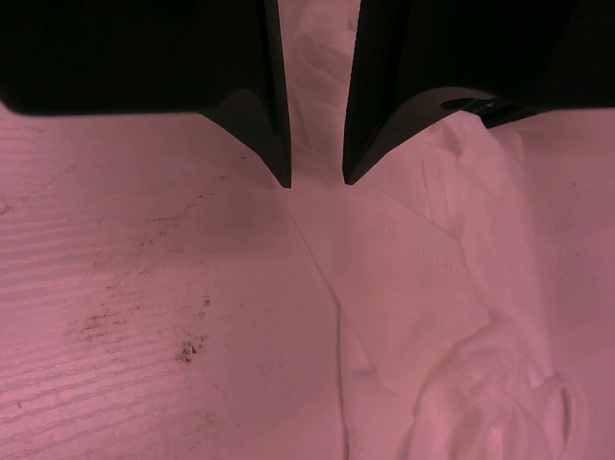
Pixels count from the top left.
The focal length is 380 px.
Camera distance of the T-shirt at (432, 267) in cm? about 18.2 cm
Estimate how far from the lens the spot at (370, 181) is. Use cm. about 17.6 cm
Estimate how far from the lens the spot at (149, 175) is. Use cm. about 13.8 cm
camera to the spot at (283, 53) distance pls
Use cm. about 17.1 cm
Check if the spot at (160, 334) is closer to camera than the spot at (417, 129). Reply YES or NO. NO
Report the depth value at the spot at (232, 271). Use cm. about 14.5 cm
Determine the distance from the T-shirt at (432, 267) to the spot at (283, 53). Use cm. about 12.3 cm
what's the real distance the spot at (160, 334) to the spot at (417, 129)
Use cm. about 10.6 cm
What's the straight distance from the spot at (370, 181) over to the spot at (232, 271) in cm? about 7.6 cm
